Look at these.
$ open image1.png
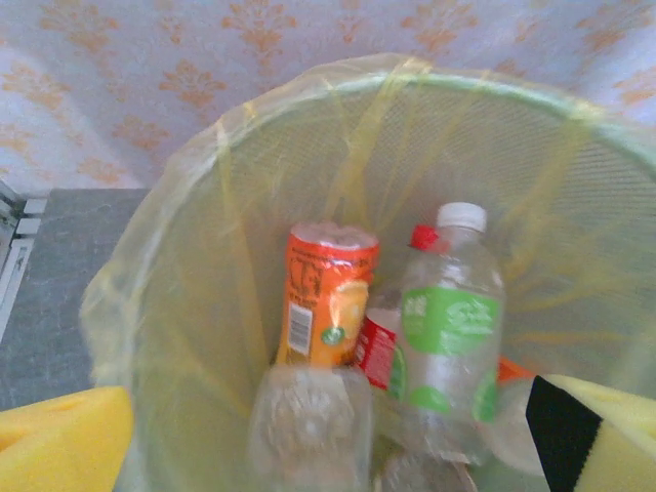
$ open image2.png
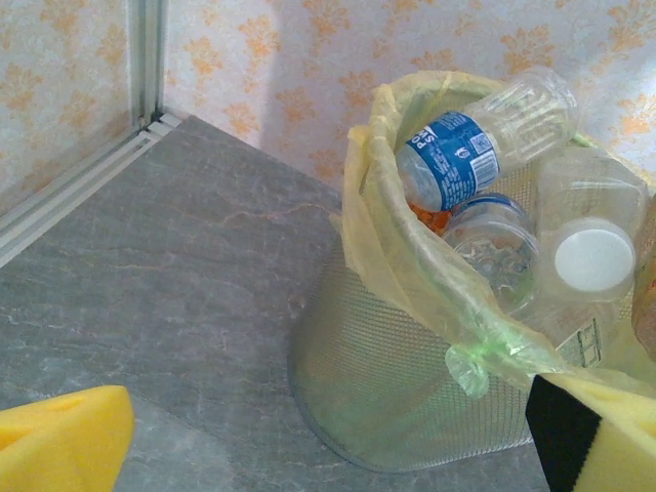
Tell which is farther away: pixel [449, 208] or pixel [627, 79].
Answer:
pixel [627, 79]
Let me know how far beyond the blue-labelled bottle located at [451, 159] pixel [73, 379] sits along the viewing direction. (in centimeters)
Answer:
8
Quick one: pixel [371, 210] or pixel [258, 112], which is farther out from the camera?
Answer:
pixel [258, 112]
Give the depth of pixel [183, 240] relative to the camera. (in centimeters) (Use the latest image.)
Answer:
48
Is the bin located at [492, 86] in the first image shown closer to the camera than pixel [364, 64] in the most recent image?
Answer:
Yes
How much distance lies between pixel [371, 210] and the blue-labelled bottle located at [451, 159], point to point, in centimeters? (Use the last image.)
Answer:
9
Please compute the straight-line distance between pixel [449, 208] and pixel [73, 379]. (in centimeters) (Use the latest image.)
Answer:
35
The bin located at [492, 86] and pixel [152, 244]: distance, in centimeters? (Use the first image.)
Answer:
18
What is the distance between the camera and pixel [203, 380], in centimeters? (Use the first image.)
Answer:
19
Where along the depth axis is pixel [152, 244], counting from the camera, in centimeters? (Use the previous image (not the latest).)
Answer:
16
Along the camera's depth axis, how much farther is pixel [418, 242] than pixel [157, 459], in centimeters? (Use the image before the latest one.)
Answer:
17
